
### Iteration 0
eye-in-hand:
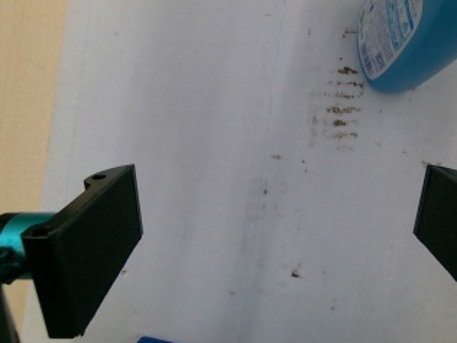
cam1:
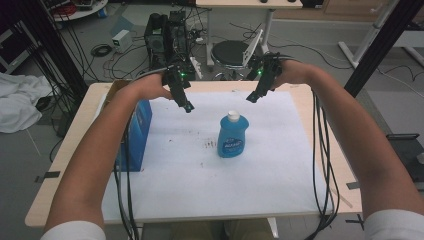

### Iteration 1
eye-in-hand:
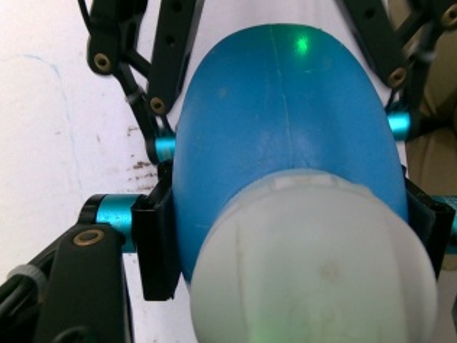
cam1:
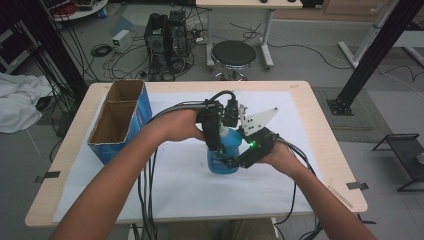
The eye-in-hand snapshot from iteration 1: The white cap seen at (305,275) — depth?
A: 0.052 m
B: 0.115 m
A: 0.052 m
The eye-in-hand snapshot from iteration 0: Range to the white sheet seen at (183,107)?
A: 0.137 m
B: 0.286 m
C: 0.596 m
B: 0.286 m

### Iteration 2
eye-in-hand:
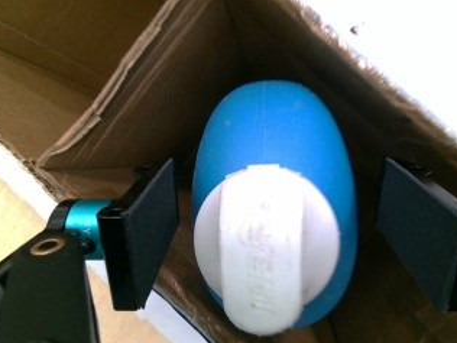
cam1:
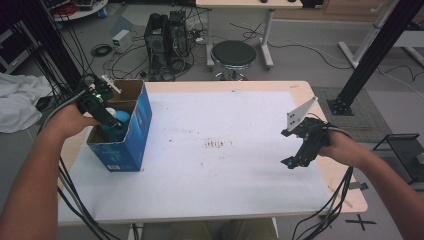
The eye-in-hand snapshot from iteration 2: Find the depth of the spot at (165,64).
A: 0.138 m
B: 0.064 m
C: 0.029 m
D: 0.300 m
A: 0.138 m
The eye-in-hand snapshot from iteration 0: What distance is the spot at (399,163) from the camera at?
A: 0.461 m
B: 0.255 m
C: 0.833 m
B: 0.255 m
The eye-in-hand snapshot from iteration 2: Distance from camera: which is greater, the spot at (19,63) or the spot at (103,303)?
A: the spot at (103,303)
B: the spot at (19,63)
A: the spot at (103,303)
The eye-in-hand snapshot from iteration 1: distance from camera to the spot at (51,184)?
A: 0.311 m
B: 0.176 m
A: 0.311 m
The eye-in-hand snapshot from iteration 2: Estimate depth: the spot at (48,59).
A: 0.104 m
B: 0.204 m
B: 0.204 m
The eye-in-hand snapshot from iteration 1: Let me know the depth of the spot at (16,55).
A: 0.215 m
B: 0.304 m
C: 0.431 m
B: 0.304 m
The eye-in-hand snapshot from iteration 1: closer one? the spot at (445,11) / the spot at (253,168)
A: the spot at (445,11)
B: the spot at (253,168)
B: the spot at (253,168)
